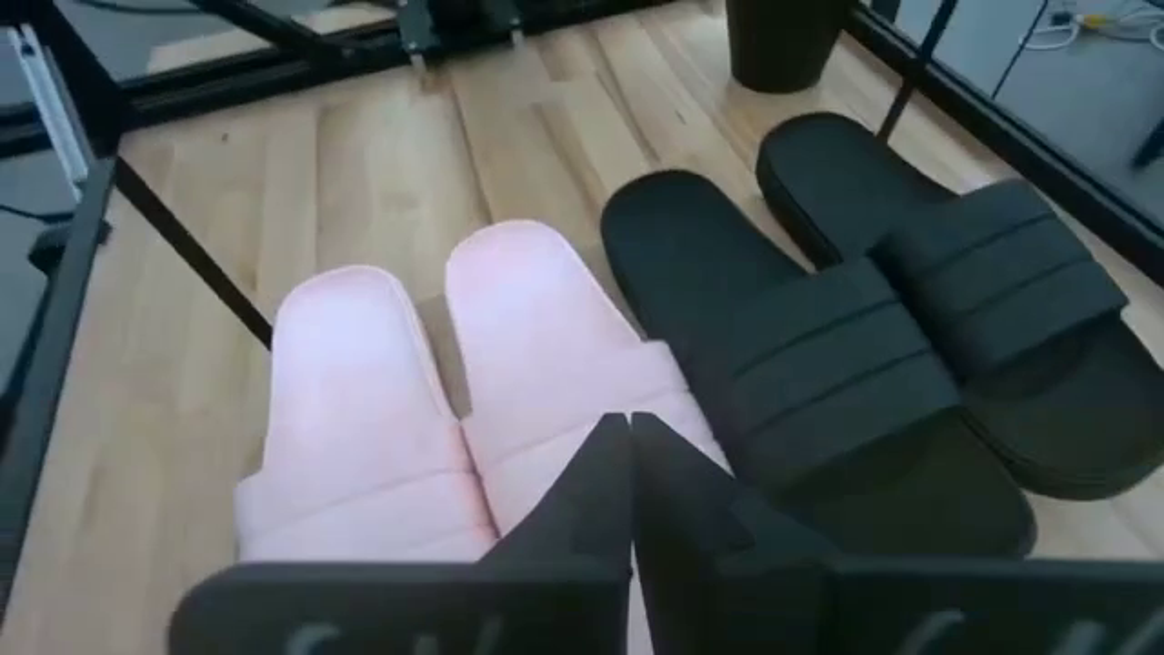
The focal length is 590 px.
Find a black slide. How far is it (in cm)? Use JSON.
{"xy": [1012, 297], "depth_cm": 24.6}
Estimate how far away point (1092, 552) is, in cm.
28.1
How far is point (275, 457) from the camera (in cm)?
25.4
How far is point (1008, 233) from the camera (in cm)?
25.7
